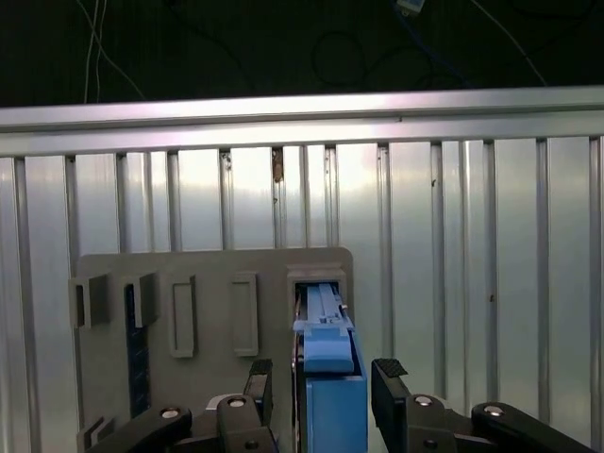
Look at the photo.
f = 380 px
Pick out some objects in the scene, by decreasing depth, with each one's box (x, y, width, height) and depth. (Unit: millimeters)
- gray plastic holder: [70, 248, 284, 204], 272 mm
- dark blue strip: [125, 285, 25, 133], 266 mm

